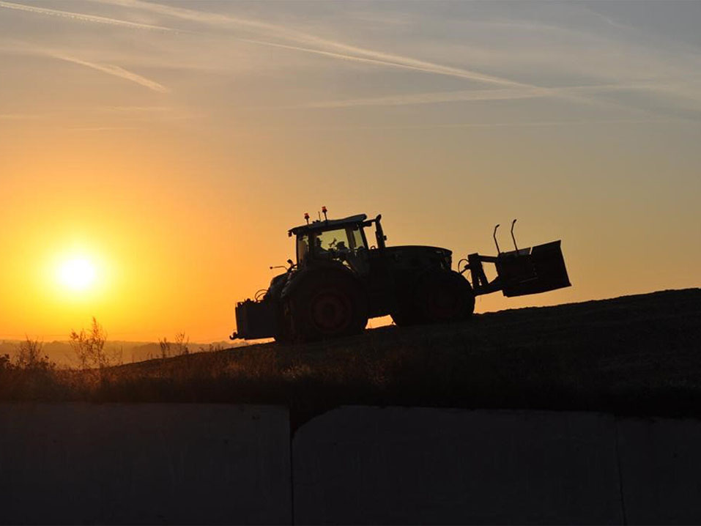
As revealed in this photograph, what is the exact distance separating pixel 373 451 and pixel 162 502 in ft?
7.15

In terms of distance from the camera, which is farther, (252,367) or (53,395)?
(252,367)

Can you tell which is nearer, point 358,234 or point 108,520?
point 108,520

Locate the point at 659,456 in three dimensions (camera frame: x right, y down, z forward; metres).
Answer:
(2.71, 1.69, 9.05)

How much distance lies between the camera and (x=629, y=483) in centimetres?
897

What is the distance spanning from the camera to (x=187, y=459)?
10.1 metres

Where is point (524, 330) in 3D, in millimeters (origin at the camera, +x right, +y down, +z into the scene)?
(3676, 1429, 21786)

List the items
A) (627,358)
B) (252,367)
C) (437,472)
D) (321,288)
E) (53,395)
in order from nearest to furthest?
(437,472) < (53,395) < (252,367) < (627,358) < (321,288)

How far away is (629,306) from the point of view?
2467 centimetres

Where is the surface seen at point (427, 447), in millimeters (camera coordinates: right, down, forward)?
(700, 1677, 9409)

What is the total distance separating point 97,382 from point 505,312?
1626cm

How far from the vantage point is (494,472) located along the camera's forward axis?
915cm

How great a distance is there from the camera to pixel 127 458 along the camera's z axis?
10.3m

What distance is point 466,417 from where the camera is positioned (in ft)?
30.8

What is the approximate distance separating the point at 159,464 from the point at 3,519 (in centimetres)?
193

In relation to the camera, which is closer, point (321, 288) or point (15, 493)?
point (15, 493)

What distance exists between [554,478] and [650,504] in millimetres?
828

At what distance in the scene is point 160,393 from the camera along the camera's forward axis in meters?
11.3

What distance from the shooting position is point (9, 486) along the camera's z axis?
10753 mm

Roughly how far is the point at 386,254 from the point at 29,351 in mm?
9363

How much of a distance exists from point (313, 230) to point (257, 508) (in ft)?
44.6

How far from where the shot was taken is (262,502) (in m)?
9.65

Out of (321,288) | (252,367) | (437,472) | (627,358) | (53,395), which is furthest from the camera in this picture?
(321,288)
